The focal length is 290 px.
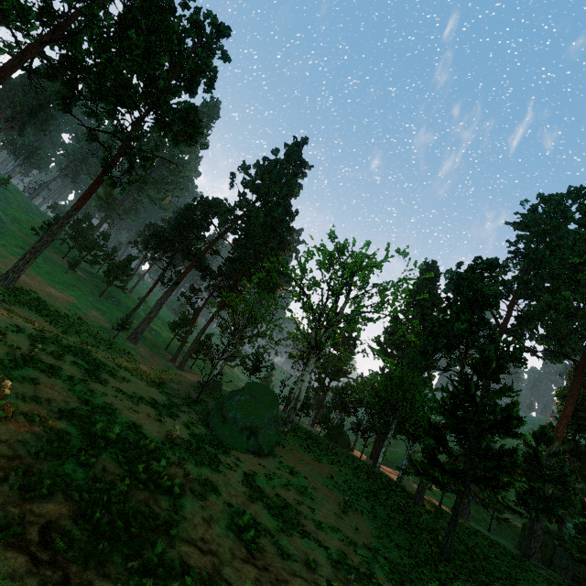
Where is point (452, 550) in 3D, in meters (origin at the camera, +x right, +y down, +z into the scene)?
(10.93, 17.63, 20.05)

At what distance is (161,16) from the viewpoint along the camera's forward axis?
25938 millimetres

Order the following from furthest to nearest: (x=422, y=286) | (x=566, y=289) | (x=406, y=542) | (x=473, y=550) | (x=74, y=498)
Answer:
(x=422, y=286), (x=566, y=289), (x=473, y=550), (x=406, y=542), (x=74, y=498)

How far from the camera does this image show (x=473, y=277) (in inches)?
1160

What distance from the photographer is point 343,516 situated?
18.7 m

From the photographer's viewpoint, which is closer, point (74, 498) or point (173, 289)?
point (74, 498)

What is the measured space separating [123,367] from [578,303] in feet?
170

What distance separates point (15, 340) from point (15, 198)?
6552 centimetres

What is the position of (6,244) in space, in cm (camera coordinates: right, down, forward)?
(-3976, -681, 4072)

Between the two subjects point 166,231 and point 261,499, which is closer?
point 261,499

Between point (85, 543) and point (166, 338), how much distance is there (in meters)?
51.3

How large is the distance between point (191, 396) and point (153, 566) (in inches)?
942

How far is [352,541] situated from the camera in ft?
52.3

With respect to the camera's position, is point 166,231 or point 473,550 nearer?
point 473,550

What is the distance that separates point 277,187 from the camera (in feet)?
160

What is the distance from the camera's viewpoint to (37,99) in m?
62.9

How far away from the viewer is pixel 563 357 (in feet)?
143

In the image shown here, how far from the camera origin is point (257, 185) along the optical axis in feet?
155

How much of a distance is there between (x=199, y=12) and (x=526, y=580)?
5904cm

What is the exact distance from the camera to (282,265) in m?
32.5

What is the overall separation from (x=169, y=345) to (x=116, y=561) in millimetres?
48581

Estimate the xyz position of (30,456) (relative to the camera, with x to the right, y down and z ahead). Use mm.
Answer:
(-7323, 4563, 8180)

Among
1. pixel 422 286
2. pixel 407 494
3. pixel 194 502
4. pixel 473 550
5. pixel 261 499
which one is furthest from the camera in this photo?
pixel 422 286
